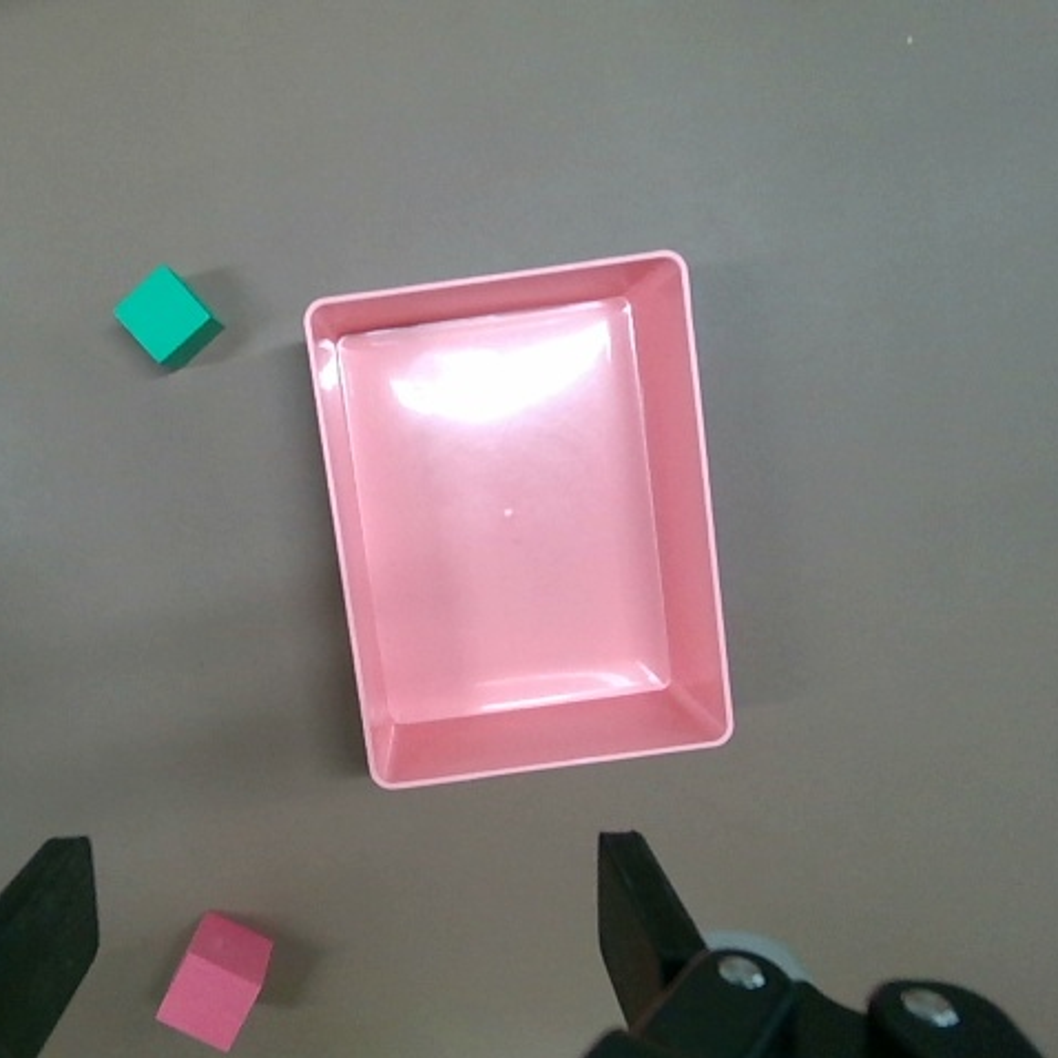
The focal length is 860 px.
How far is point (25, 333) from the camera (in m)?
0.64
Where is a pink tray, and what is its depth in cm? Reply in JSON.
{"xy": [514, 421], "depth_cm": 64.0}
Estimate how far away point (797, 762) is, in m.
0.67
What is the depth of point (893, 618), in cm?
65.2
